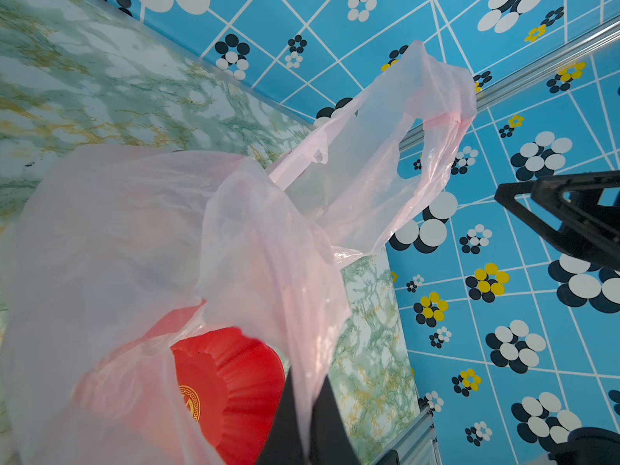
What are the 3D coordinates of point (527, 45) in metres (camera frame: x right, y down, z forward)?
(0.505, -0.410, 0.602)

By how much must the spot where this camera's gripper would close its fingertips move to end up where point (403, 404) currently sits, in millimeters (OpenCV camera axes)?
(239, 361, 594)

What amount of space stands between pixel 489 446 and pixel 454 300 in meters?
0.326

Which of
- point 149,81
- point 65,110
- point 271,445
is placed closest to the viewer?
point 271,445

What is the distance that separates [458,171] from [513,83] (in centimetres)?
23.6

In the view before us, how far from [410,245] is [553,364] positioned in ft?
1.311

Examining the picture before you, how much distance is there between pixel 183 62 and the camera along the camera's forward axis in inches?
17.32

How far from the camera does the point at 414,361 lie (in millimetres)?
807

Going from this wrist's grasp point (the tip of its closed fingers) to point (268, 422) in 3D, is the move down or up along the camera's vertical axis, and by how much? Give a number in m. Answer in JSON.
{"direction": "down", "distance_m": 0.193}

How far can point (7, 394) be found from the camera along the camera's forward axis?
0.224 m

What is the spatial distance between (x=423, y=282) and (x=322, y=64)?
24.91 inches

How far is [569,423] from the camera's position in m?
0.598

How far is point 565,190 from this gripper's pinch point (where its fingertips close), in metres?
0.197

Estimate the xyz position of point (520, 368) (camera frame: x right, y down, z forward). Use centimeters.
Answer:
(50.0, 30.2, 65.4)

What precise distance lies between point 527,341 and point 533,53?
648 millimetres

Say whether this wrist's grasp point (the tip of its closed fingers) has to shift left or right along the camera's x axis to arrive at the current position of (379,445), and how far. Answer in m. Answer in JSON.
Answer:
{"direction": "right", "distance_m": 0.150}

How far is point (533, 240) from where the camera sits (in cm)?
65.4

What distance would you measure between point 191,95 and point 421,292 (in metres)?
0.769

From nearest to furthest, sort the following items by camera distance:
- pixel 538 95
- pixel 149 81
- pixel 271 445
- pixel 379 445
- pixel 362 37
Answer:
pixel 271 445, pixel 149 81, pixel 362 37, pixel 379 445, pixel 538 95

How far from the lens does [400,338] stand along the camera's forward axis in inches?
30.13

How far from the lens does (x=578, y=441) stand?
31.8 centimetres

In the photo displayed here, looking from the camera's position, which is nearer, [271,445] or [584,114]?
[271,445]

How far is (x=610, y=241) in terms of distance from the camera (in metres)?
0.173

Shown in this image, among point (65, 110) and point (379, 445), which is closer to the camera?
point (65, 110)

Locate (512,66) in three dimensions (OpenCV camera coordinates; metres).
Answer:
(0.509, -0.394, 0.655)

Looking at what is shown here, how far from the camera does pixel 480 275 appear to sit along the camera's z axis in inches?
28.29

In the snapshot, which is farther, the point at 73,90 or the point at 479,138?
the point at 479,138
